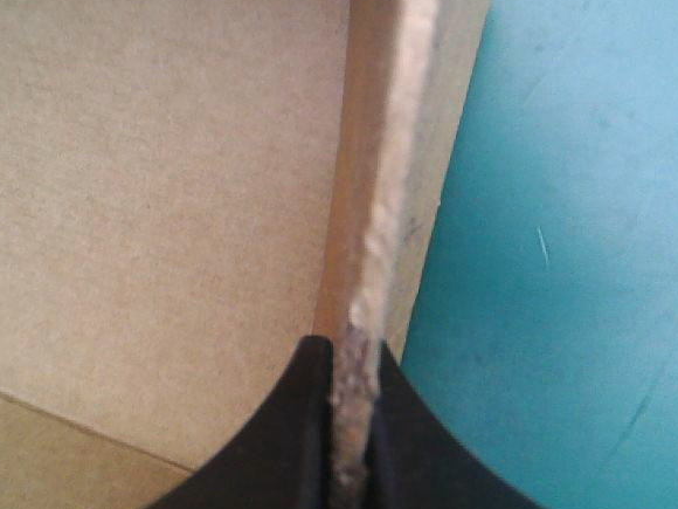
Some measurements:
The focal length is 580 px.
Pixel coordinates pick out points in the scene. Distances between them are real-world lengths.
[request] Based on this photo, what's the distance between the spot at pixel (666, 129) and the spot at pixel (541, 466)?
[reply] approximately 0.107 m
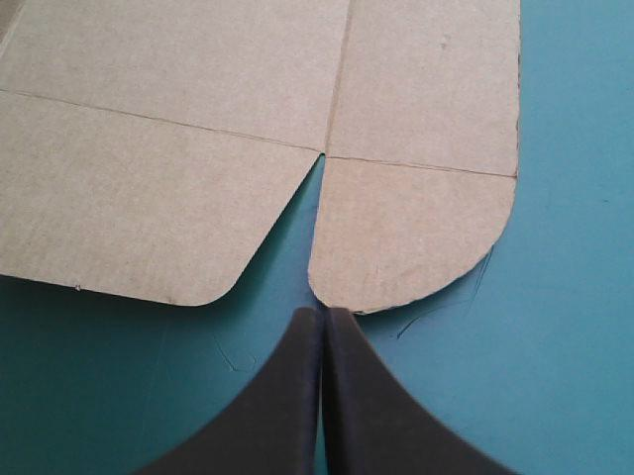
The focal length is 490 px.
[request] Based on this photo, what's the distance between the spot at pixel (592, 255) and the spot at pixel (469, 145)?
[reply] approximately 0.076 m
